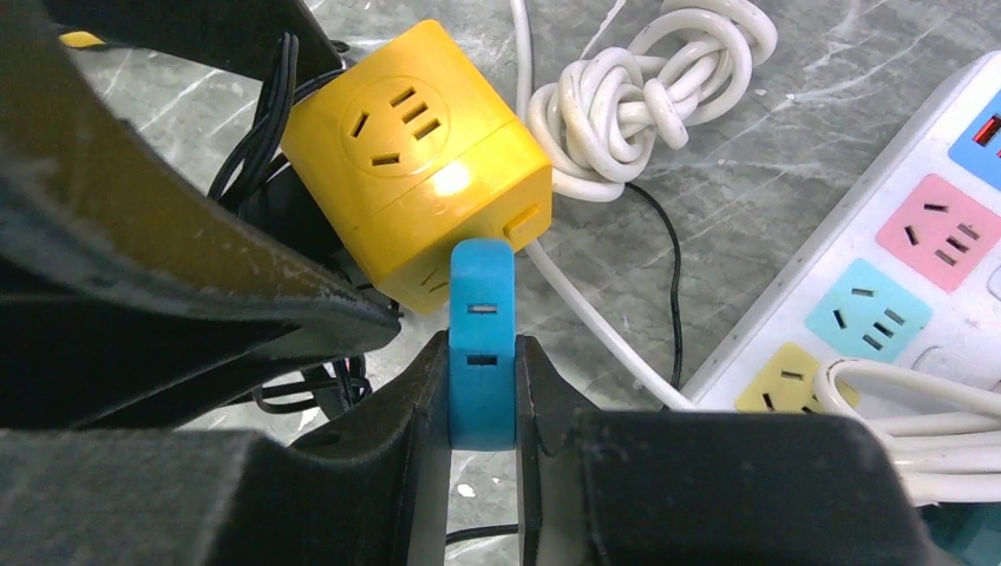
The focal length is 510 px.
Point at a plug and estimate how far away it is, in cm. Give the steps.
Pixel: (422, 164)
Endpoints: (335, 228), (508, 107)
Size in pixels = √((508 - 335)² + (228 - 107)²) = 211 px
True size ≈ 5.7 cm
Depth = focal length × true size / size in pixels = 510 × 5.7 / 211 = 13.8 cm
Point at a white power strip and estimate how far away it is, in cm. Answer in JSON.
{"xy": [884, 294], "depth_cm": 19.3}
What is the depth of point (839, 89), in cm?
23.0
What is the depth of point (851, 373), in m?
0.181
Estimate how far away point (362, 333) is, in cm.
11.8
